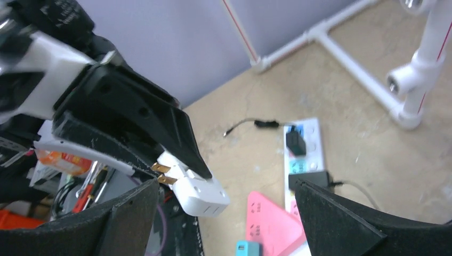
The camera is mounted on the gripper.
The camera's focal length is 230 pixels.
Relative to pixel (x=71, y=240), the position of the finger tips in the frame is higher.
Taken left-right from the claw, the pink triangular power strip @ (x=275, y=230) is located 82mm right.
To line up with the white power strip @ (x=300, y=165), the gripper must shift right.
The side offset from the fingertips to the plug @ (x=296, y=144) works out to 130mm right.
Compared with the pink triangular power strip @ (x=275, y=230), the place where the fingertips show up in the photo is higher.
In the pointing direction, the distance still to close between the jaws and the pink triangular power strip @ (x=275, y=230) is 70mm.
